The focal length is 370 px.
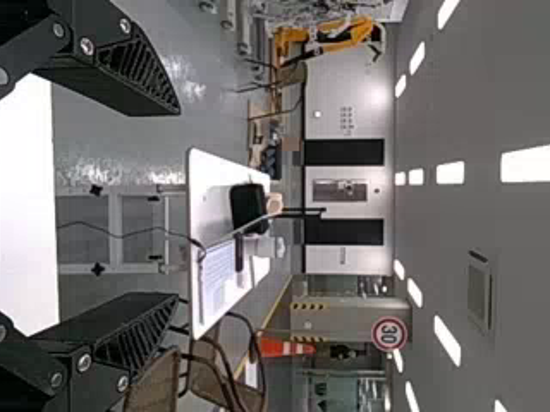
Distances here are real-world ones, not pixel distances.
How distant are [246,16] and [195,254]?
11.936 feet

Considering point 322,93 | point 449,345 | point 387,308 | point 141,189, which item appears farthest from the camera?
point 322,93

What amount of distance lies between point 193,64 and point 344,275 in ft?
25.263

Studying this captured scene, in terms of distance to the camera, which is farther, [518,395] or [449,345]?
[449,345]

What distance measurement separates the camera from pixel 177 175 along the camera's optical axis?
8.915ft

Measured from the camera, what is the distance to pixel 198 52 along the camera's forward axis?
3.034 metres

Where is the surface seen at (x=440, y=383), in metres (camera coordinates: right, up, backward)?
(2.489, -2.682, -5.360)

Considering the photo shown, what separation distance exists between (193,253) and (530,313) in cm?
296.4

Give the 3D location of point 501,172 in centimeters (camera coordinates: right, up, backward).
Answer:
(218.0, 32.5, -339.0)

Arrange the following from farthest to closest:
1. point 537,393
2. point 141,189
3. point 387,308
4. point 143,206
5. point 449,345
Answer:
point 387,308 → point 449,345 → point 537,393 → point 143,206 → point 141,189

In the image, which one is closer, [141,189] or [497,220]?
[141,189]

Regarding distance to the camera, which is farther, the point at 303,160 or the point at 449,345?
the point at 303,160

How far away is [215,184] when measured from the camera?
54.31 inches

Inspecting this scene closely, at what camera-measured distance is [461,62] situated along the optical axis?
455.8 centimetres

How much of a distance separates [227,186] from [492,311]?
11.020 ft

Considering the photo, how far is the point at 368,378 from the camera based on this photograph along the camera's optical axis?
402.09 inches

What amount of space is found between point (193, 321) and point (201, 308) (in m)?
0.055

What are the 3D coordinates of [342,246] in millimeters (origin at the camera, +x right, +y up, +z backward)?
(1776, -1053, -9594)

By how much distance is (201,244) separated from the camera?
1.225 m

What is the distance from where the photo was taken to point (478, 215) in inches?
155.93

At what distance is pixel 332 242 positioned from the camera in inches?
378.76

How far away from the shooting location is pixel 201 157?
4.132 ft

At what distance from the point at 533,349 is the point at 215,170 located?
297.2 cm
